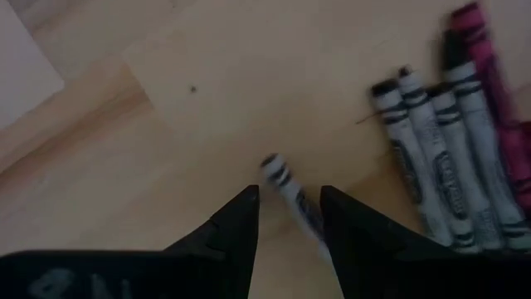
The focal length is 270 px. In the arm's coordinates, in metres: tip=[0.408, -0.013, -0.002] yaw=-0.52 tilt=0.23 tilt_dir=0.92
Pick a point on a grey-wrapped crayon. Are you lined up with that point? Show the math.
Grey-wrapped crayon: at (428, 134)
Where the gripper would land: (292, 199)
Gap right in the picture ≈ 0.050 m
Gap up in the picture ≈ 0.026 m
Picture right, in the arm's axes = (cos(yaw), sin(yaw)) = (cos(-0.52), sin(-0.52)) = (0.868, -0.497)
Picture up, in the arm's axes = (-sin(yaw), cos(yaw)) = (0.497, 0.868)
Move = gap right · picture right + gap up · picture up = 0.050 · (0.868, -0.497) + 0.026 · (0.497, 0.868) = (0.056, -0.002) m
Goal = tip + move = (0.408, -0.013) + (0.056, -0.002) = (0.464, -0.015) m
Distance to move = √(0.056² + (-0.002)²) = 0.056 m
Lined up (within 0.02 m)? 0.056 ≥ 0.02, so no
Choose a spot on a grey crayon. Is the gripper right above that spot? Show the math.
Grey crayon: at (386, 95)
Where the gripper would land: (292, 199)
Gap right in the picture ≈ 0.034 m
Gap up in the picture ≈ 0.040 m
Picture right, in the arm's axes = (cos(yaw), sin(yaw)) = (cos(-0.52), sin(-0.52)) = (0.868, -0.497)
Picture up, in the arm's axes = (-sin(yaw), cos(yaw)) = (0.497, 0.868)
Move = gap right · picture right + gap up · picture up = 0.034 · (0.868, -0.497) + 0.040 · (0.497, 0.868) = (0.049, 0.018) m
Goal = tip + move = (0.408, -0.013) + (0.049, 0.018) = (0.457, 0.005) m
Distance to move = √(0.049² + 0.018²) = 0.052 m
Lined up (within 0.02 m)? 0.052 ≥ 0.02, so no
